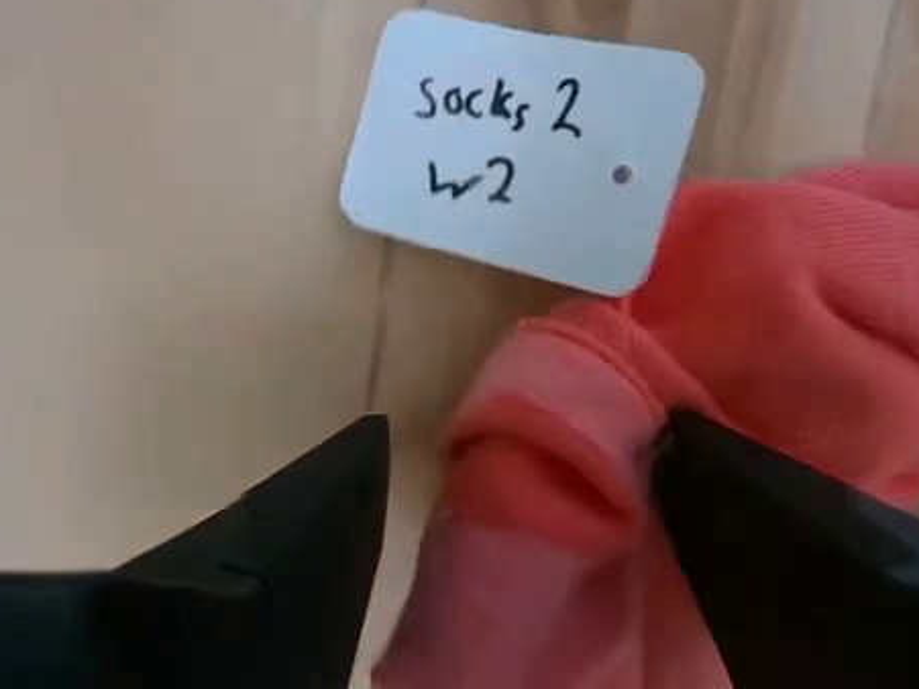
When the white tag at (518, 149) is pulled away from the bunched coral-red sock at (759, 396), which side of the white tag at (518, 149) goes first, left or right?
Options: left | right
Answer:
left
An arm moving in from the image's left side grabs the first object it reaches horizontally. Which is it, the white tag at (518, 149) or the bunched coral-red sock at (759, 396)?
Options: the white tag | the bunched coral-red sock
Answer:
the white tag
